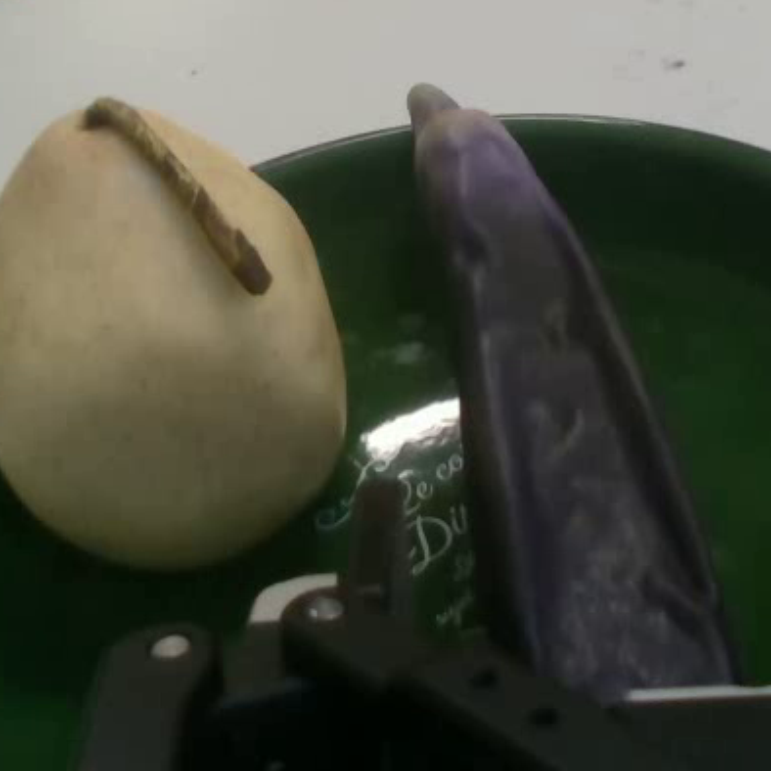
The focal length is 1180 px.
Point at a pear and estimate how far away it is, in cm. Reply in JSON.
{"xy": [161, 380], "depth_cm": 19.8}
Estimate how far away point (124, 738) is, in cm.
10.5
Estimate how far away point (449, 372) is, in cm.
27.7
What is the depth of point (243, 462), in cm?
21.1
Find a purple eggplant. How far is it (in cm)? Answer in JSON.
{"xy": [595, 584], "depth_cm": 18.3}
